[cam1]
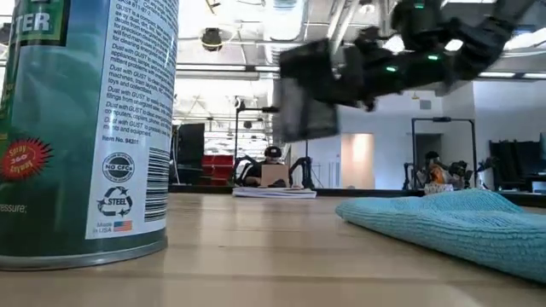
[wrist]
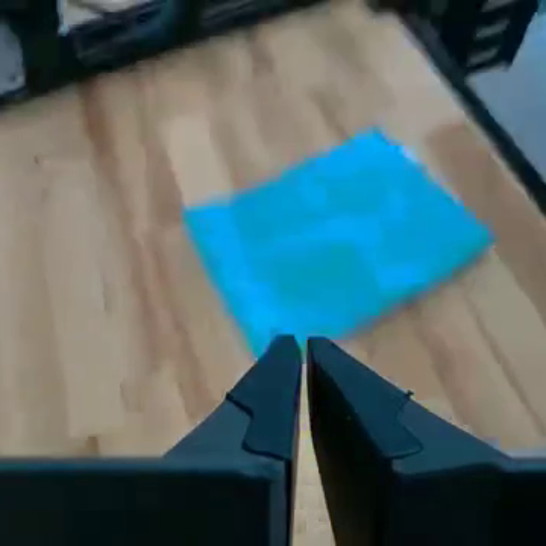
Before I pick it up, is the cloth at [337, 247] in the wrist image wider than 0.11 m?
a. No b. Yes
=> b.
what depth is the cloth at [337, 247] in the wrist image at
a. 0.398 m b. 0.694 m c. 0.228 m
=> a.
